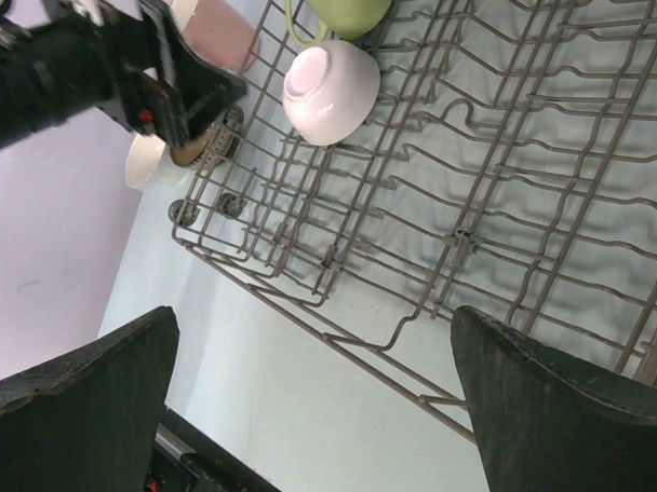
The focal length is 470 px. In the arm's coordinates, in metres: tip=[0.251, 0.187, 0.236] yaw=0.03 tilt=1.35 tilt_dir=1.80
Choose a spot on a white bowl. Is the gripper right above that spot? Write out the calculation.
White bowl: pixel (334, 74)
Spot straight below the gripper: (550, 380)
Gap right in the image ≈ -0.123 m
Gap up in the image ≈ 0.296 m
Image right, in the arm's axes = (cos(yaw), sin(yaw)) = (cos(0.03), sin(0.03)) = (1.000, 0.030)
Image up, in the arm's axes = (-sin(yaw), cos(yaw)) = (-0.030, 1.000)
Move = gap right × image right + gap up × image up = -0.123 × (1.000, 0.030) + 0.296 × (-0.030, 1.000) = (-0.132, 0.292) m
Goal = tip + move = (0.251, 0.187) + (-0.132, 0.292) = (0.119, 0.479) m
Length of the move = √((-0.132)² + 0.292²) = 0.320 m
Lined up (within 0.02 m)? 0.320 ≥ 0.02, so no
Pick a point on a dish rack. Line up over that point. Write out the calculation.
Dish rack: pixel (537, 193)
Spot straight below the gripper: (550, 380)
Gap right in the image ≈ 0.017 m, ignoring height (the point only appears left of the landing spot because of the viewpoint)
Gap up in the image ≈ 0.132 m
Image right, in the arm's axes = (cos(yaw), sin(yaw)) = (cos(0.03), sin(0.03)) = (1.000, 0.030)
Image up, in the arm's axes = (-sin(yaw), cos(yaw)) = (-0.030, 1.000)
Move = gap right × image right + gap up × image up = 0.017 × (1.000, 0.030) + 0.132 × (-0.030, 1.000) = (0.013, 0.133) m
Goal = tip + move = (0.251, 0.187) + (0.013, 0.133) = (0.264, 0.320) m
Length of the move = √(0.013² + 0.133²) = 0.134 m
Lined up already (within 0.02 m)? 0.134 ≥ 0.02, so no
